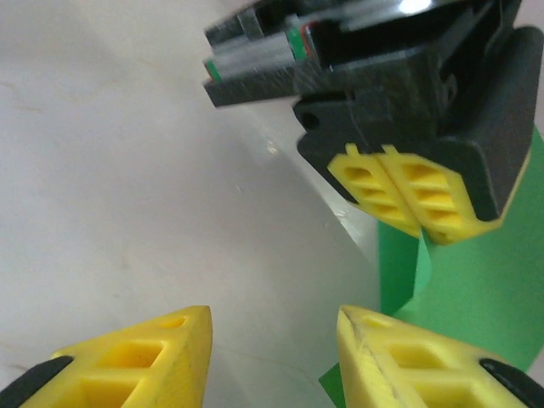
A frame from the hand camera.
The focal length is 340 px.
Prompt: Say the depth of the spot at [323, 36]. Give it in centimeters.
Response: About 6.9 centimeters

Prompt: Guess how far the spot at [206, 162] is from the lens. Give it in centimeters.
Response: About 15.9 centimeters

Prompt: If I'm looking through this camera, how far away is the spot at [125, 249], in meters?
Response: About 0.136 meters

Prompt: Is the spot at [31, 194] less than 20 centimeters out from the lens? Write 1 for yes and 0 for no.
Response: 1

